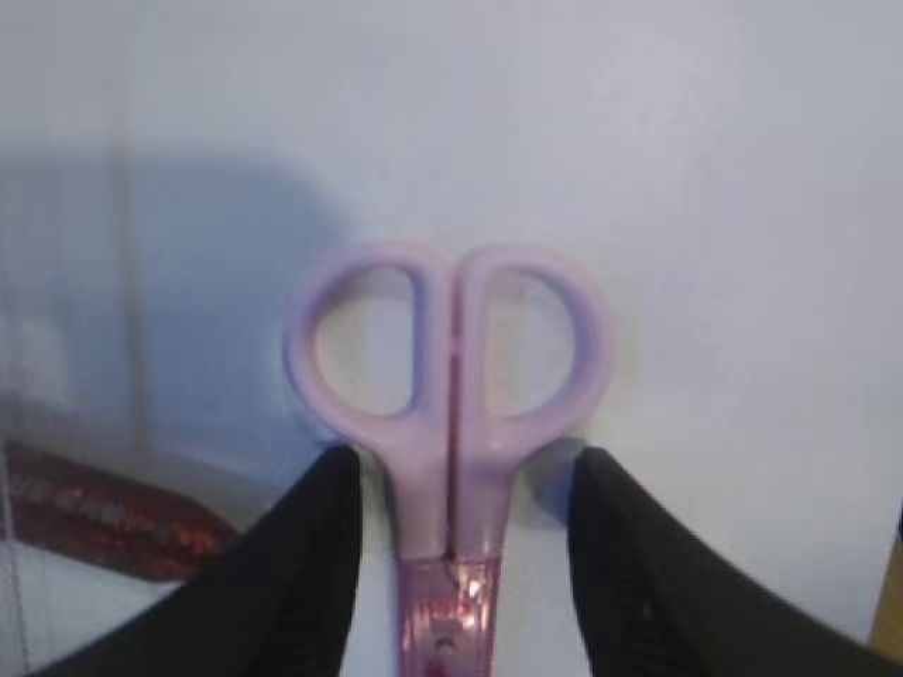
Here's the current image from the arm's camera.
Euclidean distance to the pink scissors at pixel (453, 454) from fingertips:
2 centimeters
